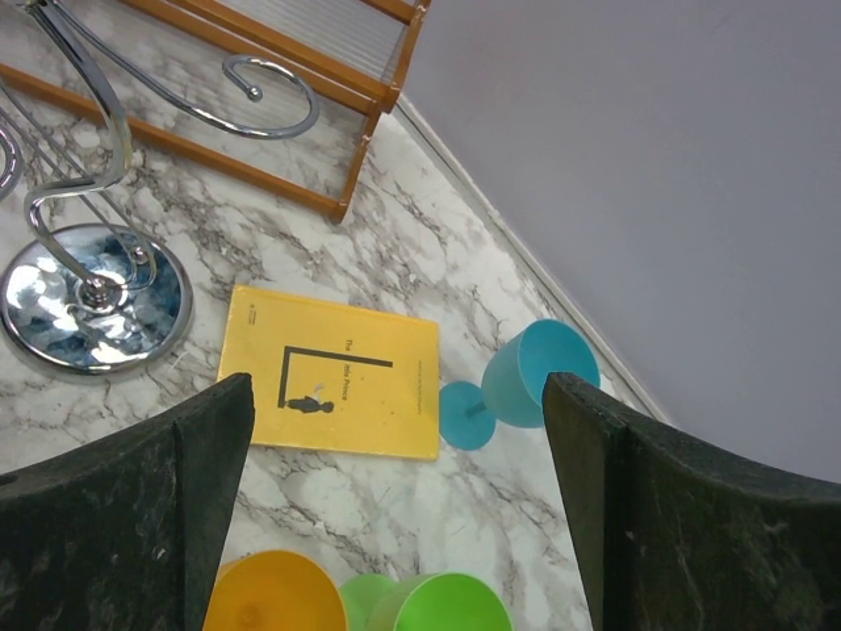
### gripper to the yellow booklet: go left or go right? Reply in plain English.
Hmm, left.

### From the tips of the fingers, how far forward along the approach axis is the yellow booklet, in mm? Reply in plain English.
197 mm.

